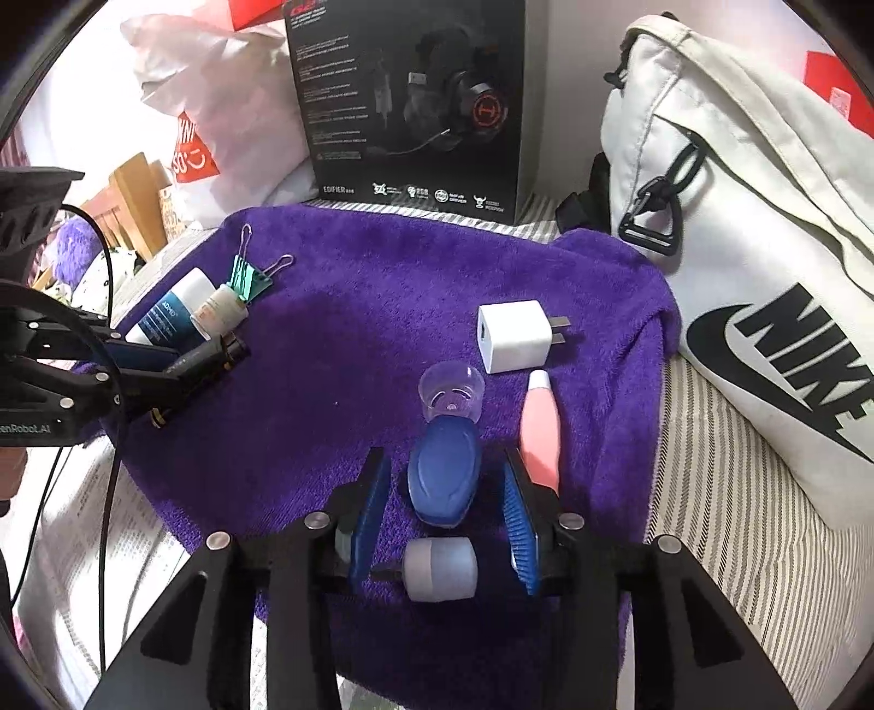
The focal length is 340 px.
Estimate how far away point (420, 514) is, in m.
0.097
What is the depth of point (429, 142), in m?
0.224
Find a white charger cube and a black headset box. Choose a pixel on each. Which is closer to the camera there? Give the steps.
White charger cube: at (514, 333), depth: about 14.3 cm
Black headset box: at (420, 99), depth: about 19.4 cm
Compare the depths: 14.3 < 19.4
Closer to the camera: white charger cube
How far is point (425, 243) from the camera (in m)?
0.197
